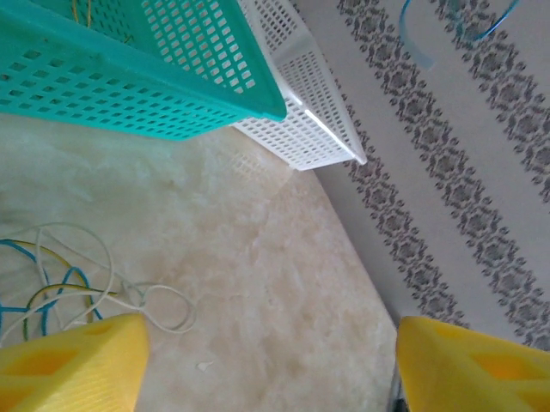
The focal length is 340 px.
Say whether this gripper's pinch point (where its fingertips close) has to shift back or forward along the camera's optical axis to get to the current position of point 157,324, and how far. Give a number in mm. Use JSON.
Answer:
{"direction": "forward", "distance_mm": 135}

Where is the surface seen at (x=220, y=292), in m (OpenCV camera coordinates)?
(-0.042, 0.072, 0.292)

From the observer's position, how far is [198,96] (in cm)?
20.0

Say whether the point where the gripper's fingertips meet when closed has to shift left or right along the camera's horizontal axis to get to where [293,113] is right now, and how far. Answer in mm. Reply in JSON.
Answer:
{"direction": "right", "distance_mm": 27}

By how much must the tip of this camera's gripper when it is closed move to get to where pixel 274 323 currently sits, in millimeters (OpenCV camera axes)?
(4, 79, 241)

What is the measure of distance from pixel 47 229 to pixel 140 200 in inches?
3.01

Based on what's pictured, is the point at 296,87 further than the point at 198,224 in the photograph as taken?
Yes

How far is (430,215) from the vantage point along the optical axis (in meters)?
0.636

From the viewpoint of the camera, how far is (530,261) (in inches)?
22.67

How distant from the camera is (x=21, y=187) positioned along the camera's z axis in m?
0.197

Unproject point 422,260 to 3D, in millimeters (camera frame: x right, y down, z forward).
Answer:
(297, 100, 653)

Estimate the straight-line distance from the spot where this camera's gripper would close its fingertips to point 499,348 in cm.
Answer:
5.4

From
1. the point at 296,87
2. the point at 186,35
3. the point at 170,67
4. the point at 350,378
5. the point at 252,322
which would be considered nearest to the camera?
the point at 170,67

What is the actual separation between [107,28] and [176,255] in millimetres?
231

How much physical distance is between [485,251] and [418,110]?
28.2 centimetres

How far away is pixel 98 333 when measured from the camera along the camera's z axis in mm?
79

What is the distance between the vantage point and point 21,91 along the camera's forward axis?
18.0 cm

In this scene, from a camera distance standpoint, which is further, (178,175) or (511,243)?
(511,243)

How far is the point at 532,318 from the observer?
588 mm

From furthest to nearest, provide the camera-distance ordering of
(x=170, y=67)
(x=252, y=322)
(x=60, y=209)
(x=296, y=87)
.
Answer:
(x=296, y=87)
(x=252, y=322)
(x=60, y=209)
(x=170, y=67)

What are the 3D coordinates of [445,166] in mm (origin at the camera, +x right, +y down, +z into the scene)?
(321, -78, 612)

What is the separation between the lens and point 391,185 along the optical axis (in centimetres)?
65.9

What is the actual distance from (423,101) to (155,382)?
615 millimetres

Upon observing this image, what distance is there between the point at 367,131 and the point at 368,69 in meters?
0.118

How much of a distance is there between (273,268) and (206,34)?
255mm

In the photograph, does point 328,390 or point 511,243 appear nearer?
point 328,390

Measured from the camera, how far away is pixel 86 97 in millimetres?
202
